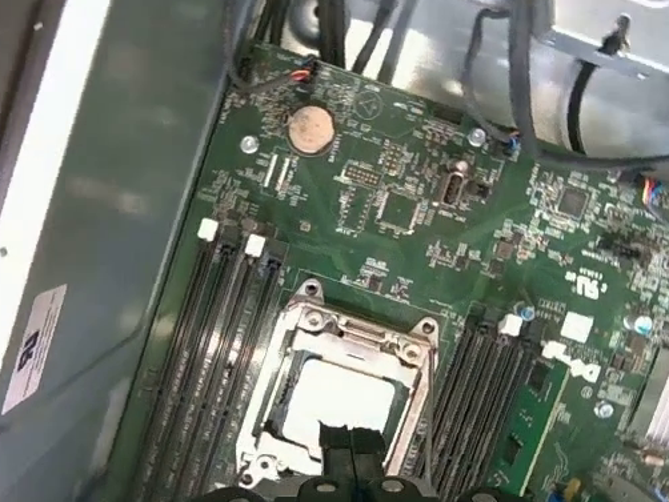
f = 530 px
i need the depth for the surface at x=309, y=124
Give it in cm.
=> The distance between the lens and the surface at x=309, y=124 is 22.8 cm.
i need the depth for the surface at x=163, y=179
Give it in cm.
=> The distance between the lens and the surface at x=163, y=179 is 18.6 cm.
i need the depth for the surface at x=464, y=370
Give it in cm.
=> The distance between the lens and the surface at x=464, y=370 is 24.5 cm.
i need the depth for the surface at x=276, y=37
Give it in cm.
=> The distance between the lens and the surface at x=276, y=37 is 24.2 cm.
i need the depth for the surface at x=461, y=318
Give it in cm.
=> The distance between the lens and the surface at x=461, y=318 is 24.6 cm.
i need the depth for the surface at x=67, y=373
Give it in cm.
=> The distance between the lens and the surface at x=67, y=373 is 15.6 cm.
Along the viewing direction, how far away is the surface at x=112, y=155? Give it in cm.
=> The estimated depth of the surface at x=112, y=155 from the camera is 13.1 cm.
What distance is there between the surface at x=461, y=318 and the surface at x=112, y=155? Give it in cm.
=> Taking depth into account, the surface at x=461, y=318 and the surface at x=112, y=155 are 17.1 cm apart.
